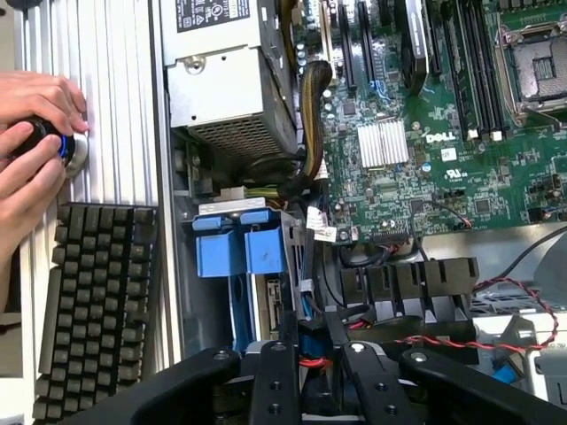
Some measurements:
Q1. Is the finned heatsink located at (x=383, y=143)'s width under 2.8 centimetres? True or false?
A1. False

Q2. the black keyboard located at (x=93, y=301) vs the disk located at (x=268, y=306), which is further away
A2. black keyboard

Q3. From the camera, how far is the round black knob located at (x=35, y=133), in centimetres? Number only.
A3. 38.4

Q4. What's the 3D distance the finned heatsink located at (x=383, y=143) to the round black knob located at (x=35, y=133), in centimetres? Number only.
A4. 37.6

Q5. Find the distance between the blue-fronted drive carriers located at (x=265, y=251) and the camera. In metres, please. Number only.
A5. 0.217

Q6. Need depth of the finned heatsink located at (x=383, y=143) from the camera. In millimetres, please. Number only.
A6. 340

